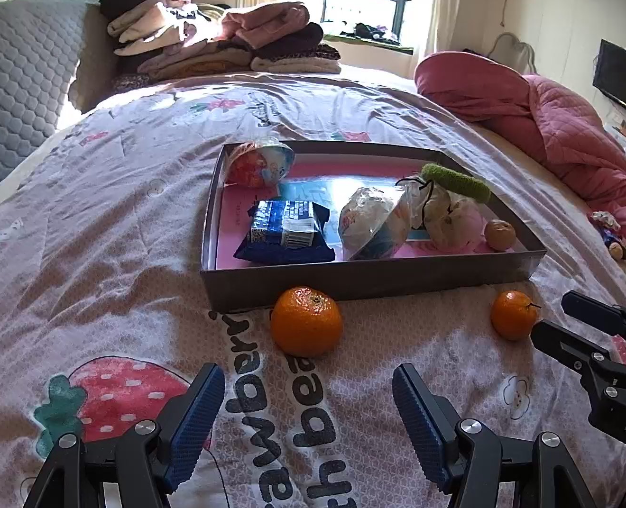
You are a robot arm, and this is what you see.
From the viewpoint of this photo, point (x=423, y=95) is 32.6 inches away.
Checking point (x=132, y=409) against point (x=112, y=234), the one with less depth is point (x=132, y=409).
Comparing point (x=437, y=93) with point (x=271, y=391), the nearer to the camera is point (x=271, y=391).
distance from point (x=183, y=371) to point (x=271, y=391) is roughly 2.0 inches
